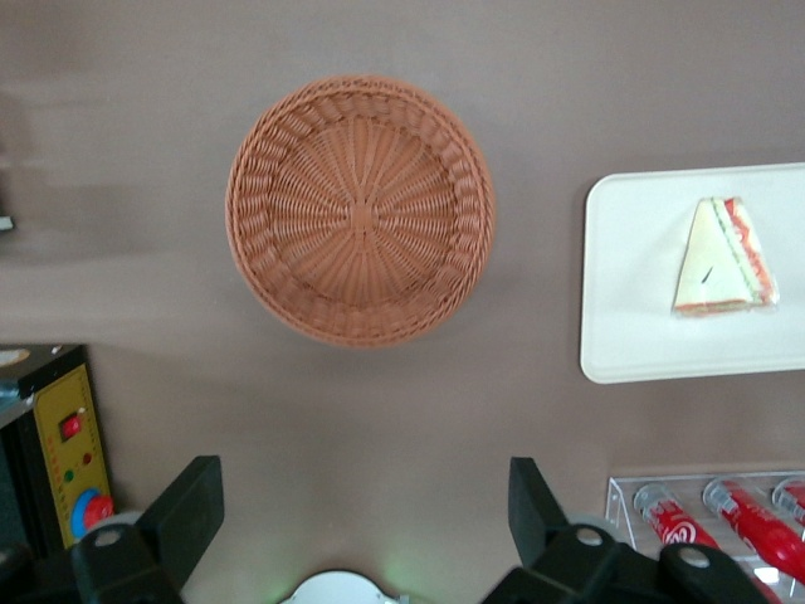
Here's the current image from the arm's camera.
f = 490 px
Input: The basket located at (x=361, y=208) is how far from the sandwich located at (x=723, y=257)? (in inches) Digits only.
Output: 17.8
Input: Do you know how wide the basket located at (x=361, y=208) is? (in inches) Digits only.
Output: 11.5
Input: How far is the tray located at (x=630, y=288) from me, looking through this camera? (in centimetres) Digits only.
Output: 61.3
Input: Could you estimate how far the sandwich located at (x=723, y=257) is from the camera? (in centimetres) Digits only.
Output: 60.4
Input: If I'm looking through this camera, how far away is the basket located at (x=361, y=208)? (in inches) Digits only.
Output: 22.5
